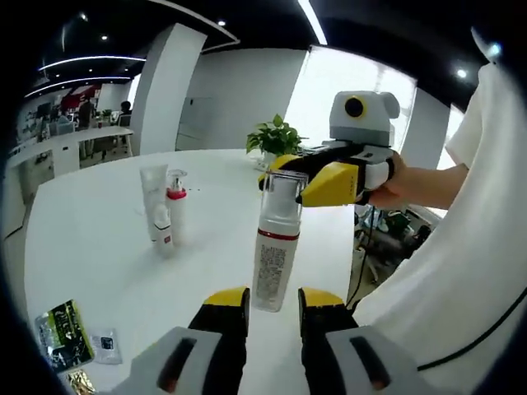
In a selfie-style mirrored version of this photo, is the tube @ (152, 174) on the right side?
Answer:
yes
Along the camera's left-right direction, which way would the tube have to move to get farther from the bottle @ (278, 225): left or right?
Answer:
left
